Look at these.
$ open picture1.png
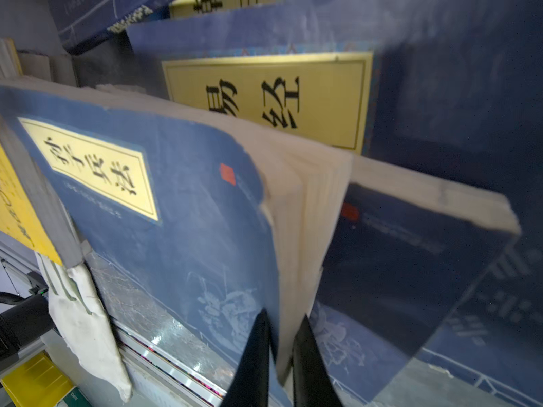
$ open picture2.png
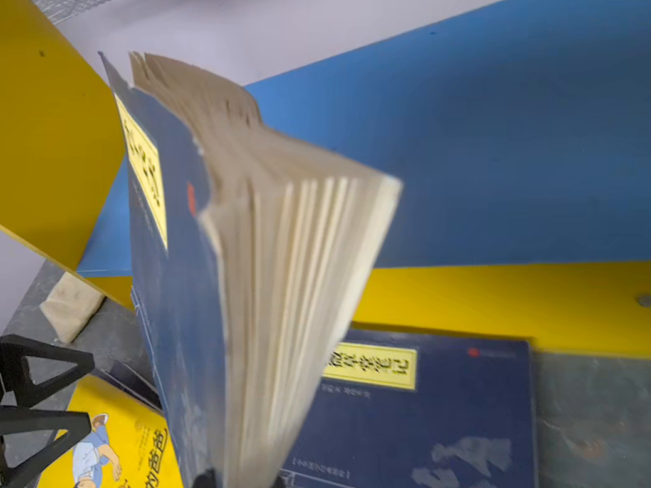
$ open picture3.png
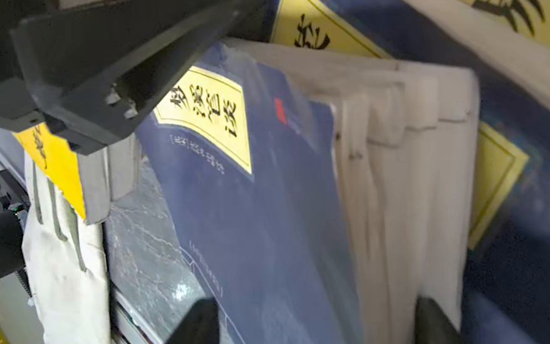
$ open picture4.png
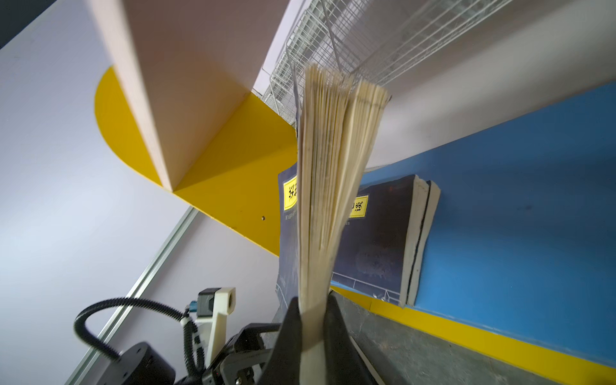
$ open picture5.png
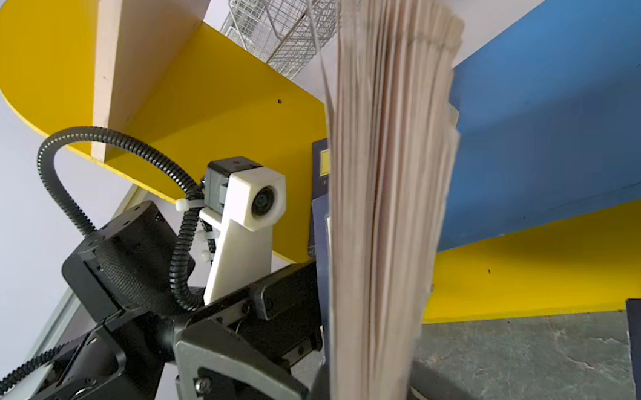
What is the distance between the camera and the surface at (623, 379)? Roughly 29.4 centimetres.
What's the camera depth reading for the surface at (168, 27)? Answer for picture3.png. Roughly 12.1 centimetres.
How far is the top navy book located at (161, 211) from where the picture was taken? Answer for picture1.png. Looks like 10.1 centimetres.
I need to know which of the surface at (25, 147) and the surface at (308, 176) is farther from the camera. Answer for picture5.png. The more distant is the surface at (25, 147).
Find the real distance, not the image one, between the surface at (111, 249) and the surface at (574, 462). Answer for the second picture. I get 40.1 centimetres.
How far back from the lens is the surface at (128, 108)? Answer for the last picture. I'd say 36.8 centimetres.
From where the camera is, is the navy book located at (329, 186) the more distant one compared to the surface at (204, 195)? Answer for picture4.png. No
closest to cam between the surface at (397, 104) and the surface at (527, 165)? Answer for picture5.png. Going with the surface at (397, 104).
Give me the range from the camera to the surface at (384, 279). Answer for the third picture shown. That's 8.6 centimetres.
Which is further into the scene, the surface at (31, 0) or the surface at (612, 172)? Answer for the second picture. The surface at (31, 0), by depth.
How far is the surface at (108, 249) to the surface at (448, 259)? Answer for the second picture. Straight line: 30.9 centimetres.
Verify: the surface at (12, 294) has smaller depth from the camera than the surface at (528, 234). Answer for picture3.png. No
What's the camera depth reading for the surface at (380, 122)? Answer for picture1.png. The camera is 7.7 centimetres from the surface at (380, 122).
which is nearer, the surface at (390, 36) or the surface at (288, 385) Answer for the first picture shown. The surface at (390, 36) is closest.
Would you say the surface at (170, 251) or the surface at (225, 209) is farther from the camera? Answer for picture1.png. The farther one is the surface at (170, 251).
